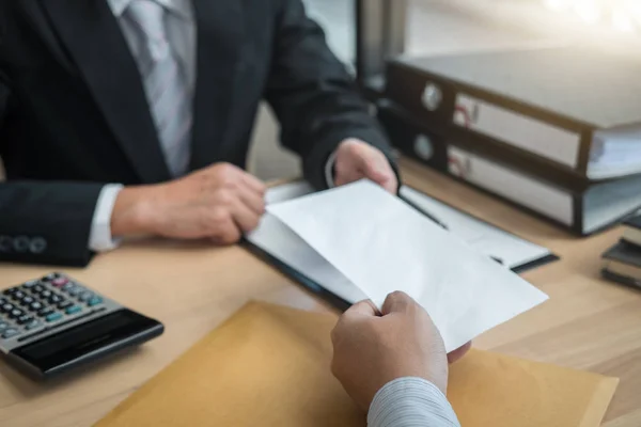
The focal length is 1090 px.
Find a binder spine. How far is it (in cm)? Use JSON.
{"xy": [493, 121], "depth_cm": 118.1}
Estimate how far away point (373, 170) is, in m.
1.14
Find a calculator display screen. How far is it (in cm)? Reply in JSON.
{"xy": [83, 339], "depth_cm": 89.0}
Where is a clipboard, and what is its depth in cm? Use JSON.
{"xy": [333, 296], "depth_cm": 97.7}
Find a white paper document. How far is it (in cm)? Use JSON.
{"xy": [393, 257], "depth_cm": 95.4}
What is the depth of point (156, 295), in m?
0.99
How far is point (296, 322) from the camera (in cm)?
93.9
